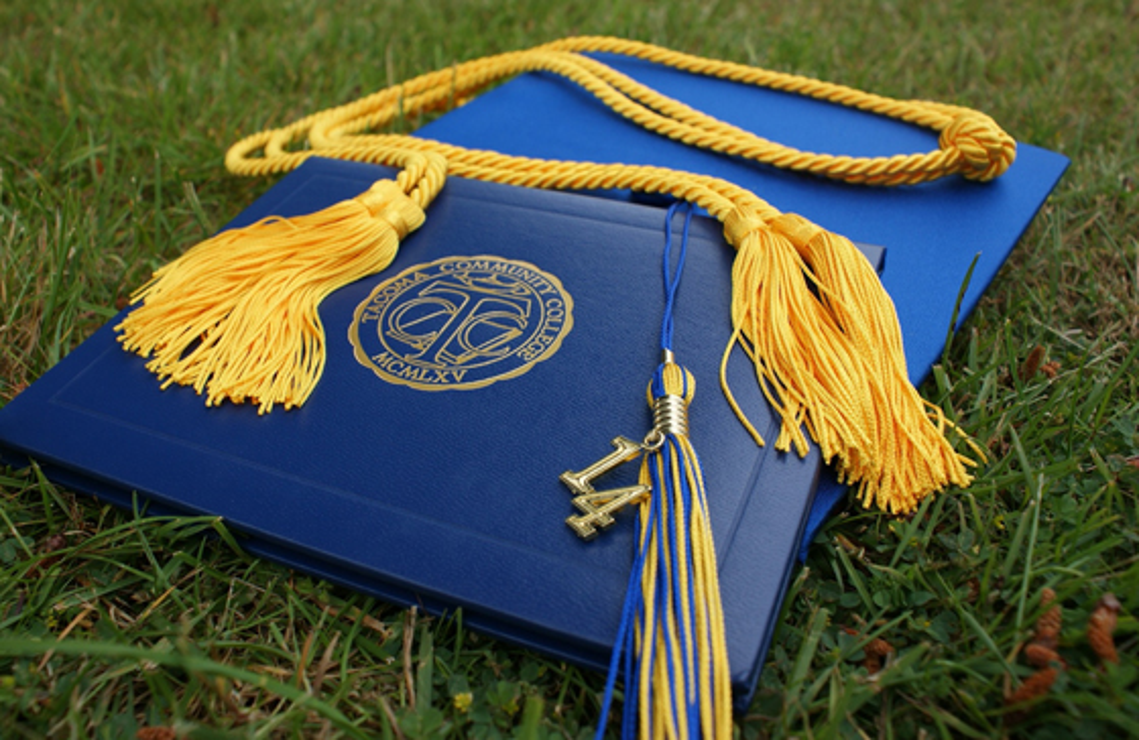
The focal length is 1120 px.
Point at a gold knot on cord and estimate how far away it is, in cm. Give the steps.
Position in the image: (979, 145)
Edges: (950, 122), (1007, 167)
Span in pixels = √((1007 − 950)² + (167 − 122)²) = 73 px
Real span ≈ 2.6 cm
Depth = focal length × real span ÷ span in pixels = 1120 × 2.6 ÷ 73 = 39.9 cm
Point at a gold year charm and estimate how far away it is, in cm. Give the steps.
Position in the image: (603, 499)
Edges: (576, 531), (633, 442)
Span in pixels = √((633 − 576)² + (531 − 442)²) = 106 px
Real span ≈ 2.8 cm
Depth = focal length × real span ÷ span in pixels = 1120 × 2.8 ÷ 106 = 29.6 cm
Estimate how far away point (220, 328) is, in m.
0.354
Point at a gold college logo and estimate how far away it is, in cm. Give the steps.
Position in the image: (460, 322)
Edges: (350, 338), (572, 307)
Span in pixels = √((572 − 350)² + (338 − 307)²) = 224 px
Real span ≈ 7.0 cm
Depth = focal length × real span ÷ span in pixels = 1120 × 7.0 ÷ 224 = 35.0 cm
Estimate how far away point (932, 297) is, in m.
0.369
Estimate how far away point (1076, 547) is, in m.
0.304
